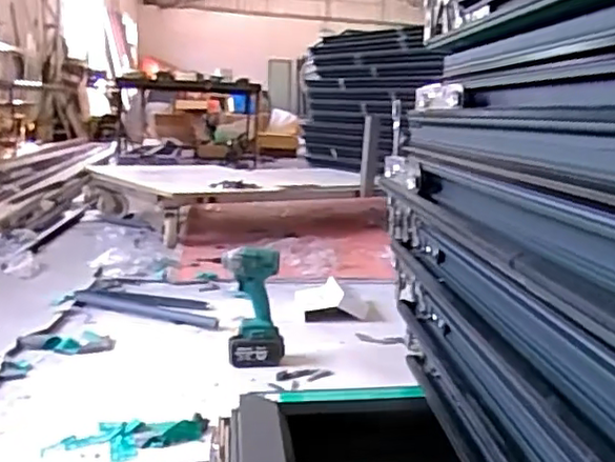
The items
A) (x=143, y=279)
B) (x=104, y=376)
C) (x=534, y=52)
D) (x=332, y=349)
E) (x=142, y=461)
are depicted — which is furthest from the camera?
(x=143, y=279)

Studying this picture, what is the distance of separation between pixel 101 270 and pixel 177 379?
1.032 m

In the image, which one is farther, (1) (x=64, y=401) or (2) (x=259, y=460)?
(1) (x=64, y=401)

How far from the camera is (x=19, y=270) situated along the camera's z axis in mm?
2410

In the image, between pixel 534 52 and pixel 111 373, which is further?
pixel 111 373

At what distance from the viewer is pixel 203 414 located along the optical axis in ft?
4.047

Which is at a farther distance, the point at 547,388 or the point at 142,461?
the point at 142,461

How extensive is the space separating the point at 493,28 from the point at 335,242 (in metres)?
2.418

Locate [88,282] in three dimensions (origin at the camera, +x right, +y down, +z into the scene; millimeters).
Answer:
(-707, 170, 2288)

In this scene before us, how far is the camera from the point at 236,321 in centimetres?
181.9

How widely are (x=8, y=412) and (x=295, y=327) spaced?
808mm

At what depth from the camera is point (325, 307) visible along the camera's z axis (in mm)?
1886

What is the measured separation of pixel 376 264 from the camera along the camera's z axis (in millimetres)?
2433

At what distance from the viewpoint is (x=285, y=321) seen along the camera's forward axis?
1950 mm

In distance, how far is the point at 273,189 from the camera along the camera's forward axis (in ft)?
9.798

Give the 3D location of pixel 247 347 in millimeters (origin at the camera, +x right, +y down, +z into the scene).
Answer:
(-130, 260, 1517)

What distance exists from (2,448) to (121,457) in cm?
21.2

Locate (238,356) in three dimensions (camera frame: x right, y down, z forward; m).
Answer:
(-0.152, 0.279, 1.522)

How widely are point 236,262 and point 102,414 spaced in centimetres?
40.1

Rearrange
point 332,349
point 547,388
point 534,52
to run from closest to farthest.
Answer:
point 547,388, point 534,52, point 332,349

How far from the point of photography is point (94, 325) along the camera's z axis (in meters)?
1.817

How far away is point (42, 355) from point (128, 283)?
68.9cm

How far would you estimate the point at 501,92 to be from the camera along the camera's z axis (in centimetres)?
45.4
